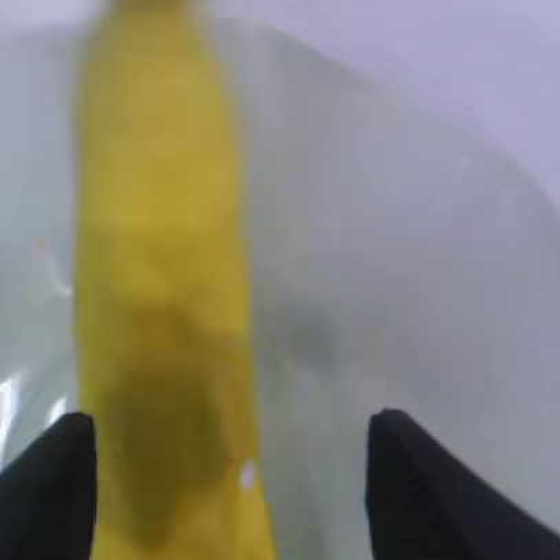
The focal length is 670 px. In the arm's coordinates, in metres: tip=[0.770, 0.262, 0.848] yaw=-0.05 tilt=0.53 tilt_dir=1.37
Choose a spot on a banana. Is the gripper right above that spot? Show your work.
Banana: pixel (167, 319)
Spot straight below the gripper: (208, 433)
Gap right in the picture ≈ -0.012 m
Gap up in the picture ≈ 0.029 m
Picture right, in the arm's axes = (cos(yaw), sin(yaw)) = (cos(-0.05), sin(-0.05)) = (0.999, -0.050)
Picture up, in the arm's axes = (-sin(yaw), cos(yaw)) = (0.050, 0.999)
Move = gap right × picture right + gap up × picture up = -0.012 × (0.999, -0.050) + 0.029 × (0.050, 0.999) = (-0.011, 0.030) m
Goal = tip + move = (0.770, 0.262) + (-0.011, 0.030) = (0.759, 0.292) m
Distance to move = √((-0.011)² + 0.030²) = 0.032 m
Lined up (within 0.02 m)? 0.032 ≥ 0.02, so no
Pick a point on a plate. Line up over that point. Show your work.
Plate: pixel (427, 319)
Spot straight below the gripper: (208, 433)
Gap right in the picture ≈ 0.066 m
Gap up in the picture ≈ 0.033 m
Picture right, in the arm's axes = (cos(yaw), sin(yaw)) = (cos(-0.05), sin(-0.05)) = (0.999, -0.050)
Picture up, in the arm's axes = (-sin(yaw), cos(yaw)) = (0.050, 0.999)
Move = gap right × picture right + gap up × picture up = 0.066 × (0.999, -0.050) + 0.033 × (0.050, 0.999) = (0.068, 0.030) m
Goal = tip + move = (0.770, 0.262) + (0.068, 0.030) = (0.838, 0.292) m
Distance to move = √(0.068² + 0.030²) = 0.074 m
Lined up already (within 0.02 m)? 0.074 ≥ 0.02, so no
